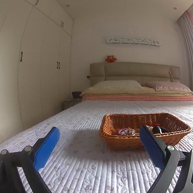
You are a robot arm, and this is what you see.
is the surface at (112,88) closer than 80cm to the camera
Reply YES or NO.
NO
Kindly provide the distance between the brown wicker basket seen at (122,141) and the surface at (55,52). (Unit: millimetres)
1800mm
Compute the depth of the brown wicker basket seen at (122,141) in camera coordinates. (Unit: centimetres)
21.8cm
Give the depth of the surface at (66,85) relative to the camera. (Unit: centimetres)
200.0cm
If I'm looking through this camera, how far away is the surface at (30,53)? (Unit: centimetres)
101.2cm
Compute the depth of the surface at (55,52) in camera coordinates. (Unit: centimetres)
155.4cm
